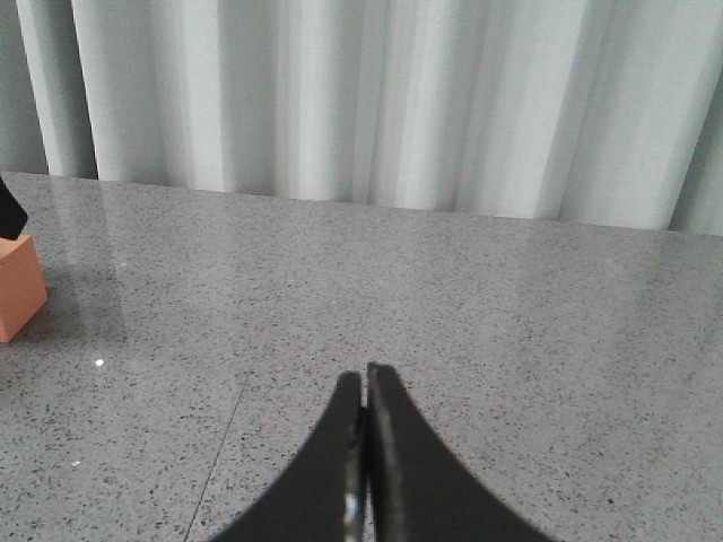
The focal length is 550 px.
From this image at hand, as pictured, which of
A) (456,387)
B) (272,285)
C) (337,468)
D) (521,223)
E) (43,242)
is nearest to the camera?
(337,468)

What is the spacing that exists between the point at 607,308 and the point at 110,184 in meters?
0.586

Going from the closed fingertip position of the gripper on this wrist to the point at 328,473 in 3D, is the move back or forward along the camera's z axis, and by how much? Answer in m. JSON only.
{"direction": "back", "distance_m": 0.040}

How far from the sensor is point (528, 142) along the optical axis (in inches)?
26.36

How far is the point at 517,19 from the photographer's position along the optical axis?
0.619 m

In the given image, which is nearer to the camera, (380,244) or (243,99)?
(380,244)

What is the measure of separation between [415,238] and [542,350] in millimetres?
212

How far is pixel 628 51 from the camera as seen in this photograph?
0.634 meters

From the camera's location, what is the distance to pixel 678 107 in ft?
2.092

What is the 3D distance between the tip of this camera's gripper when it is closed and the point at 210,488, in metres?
0.247

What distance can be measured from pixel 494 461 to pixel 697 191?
0.536m

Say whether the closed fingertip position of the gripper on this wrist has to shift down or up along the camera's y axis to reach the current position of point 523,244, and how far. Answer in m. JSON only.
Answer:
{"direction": "up", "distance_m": 0.047}

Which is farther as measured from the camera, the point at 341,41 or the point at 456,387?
the point at 341,41

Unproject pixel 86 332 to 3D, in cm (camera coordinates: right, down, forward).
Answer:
(-21.3, 5.9, 44.0)

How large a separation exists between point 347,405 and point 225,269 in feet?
1.518

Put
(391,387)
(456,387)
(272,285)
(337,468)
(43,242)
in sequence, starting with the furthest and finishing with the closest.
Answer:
(43,242) → (272,285) → (456,387) → (391,387) → (337,468)

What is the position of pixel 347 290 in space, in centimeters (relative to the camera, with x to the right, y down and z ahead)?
(-1.0, 3.1, 52.2)

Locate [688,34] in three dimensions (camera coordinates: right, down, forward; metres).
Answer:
(0.357, -0.241, 0.605)

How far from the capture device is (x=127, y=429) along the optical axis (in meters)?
0.357

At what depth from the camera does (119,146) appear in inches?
27.40

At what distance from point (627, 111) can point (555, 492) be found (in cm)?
49.1

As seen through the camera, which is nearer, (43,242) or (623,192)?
(43,242)

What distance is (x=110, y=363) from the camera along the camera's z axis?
16.21 inches

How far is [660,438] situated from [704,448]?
2.8 centimetres

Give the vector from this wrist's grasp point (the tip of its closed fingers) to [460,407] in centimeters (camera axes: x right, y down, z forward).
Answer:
(7.0, 7.4, 28.0)

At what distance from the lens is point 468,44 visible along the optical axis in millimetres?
628

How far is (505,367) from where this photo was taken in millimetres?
440
